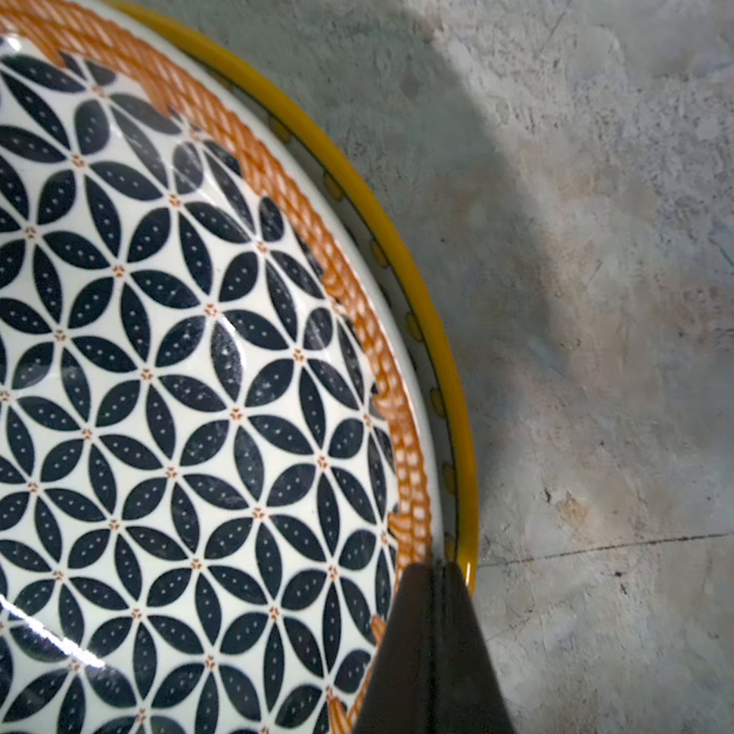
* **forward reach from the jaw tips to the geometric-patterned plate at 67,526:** 0.041 m.
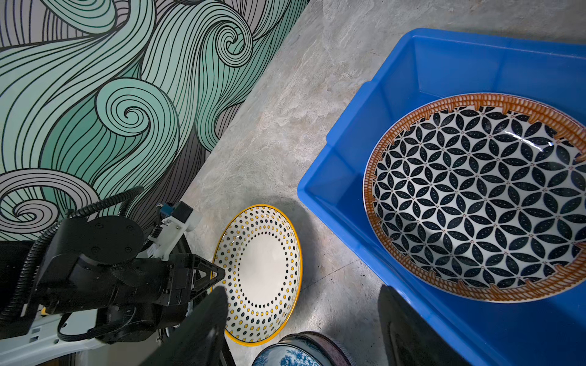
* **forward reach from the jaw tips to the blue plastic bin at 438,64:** 0.226 m.
